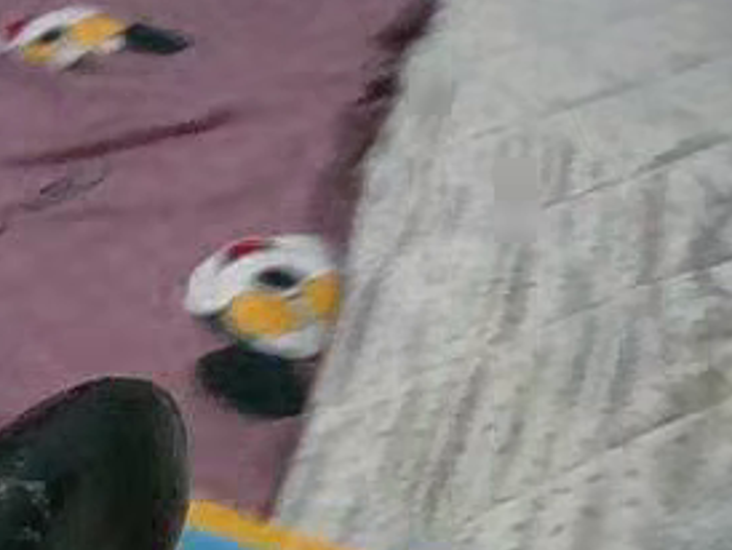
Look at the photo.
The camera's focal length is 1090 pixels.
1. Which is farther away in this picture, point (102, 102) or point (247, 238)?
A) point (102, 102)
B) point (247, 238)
A) point (102, 102)
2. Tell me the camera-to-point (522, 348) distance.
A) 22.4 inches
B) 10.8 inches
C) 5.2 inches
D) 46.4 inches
A) 22.4 inches
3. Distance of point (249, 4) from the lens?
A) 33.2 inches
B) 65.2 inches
A) 33.2 inches
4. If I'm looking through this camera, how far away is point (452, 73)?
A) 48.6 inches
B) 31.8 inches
B) 31.8 inches
